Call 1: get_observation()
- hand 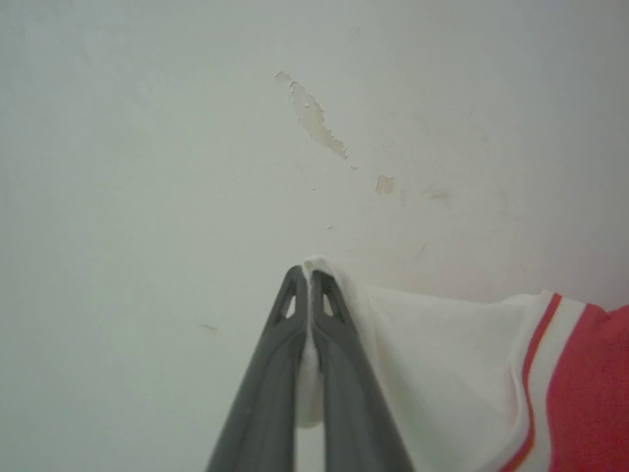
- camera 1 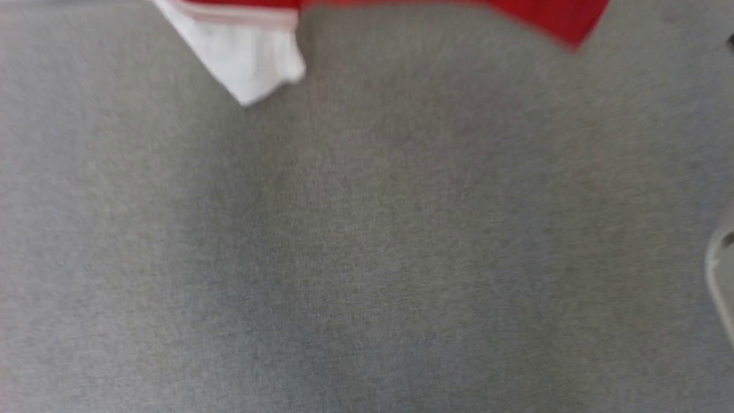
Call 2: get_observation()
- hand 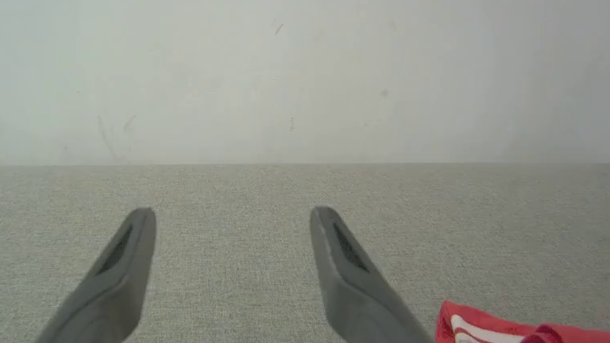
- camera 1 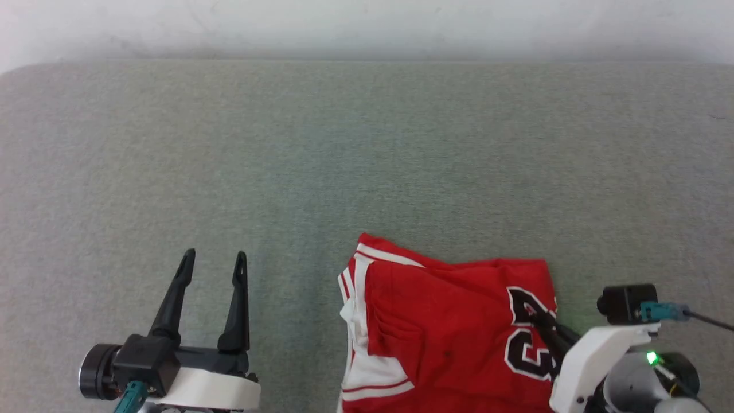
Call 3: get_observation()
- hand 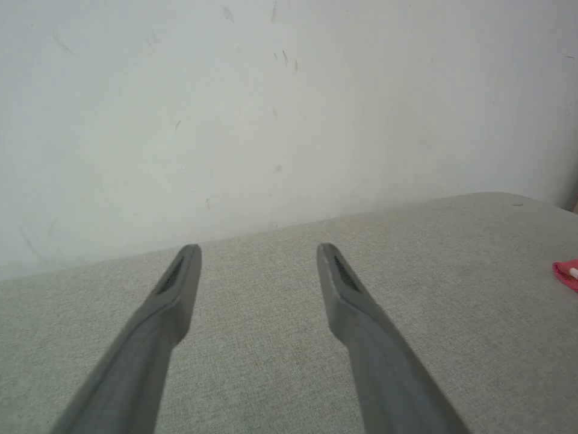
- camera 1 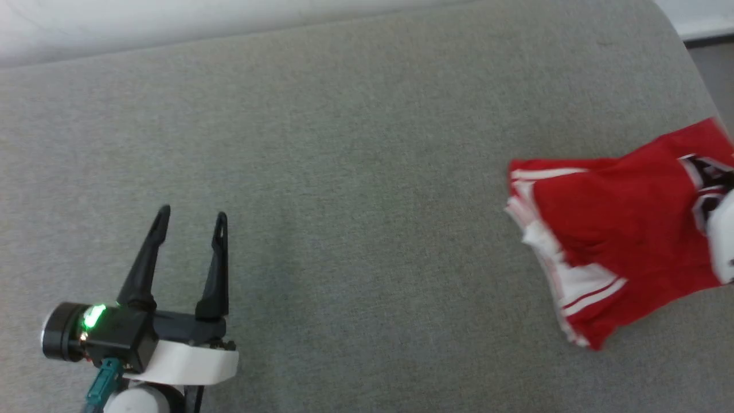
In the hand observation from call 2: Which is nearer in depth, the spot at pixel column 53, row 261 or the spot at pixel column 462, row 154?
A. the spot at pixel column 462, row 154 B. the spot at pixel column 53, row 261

B

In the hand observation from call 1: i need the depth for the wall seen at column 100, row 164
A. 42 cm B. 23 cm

B

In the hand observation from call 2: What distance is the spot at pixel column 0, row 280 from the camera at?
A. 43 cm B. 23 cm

B

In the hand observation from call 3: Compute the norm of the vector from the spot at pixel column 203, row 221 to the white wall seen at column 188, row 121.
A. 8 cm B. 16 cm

B

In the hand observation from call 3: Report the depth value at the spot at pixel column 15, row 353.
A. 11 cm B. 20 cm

B

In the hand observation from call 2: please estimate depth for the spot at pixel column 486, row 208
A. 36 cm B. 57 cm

A

